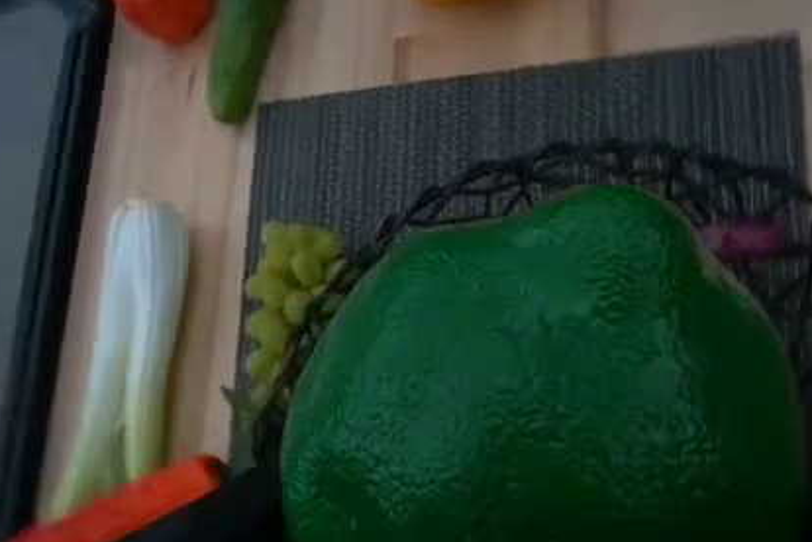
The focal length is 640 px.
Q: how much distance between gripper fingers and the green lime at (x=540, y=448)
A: Close to 4.6 cm.
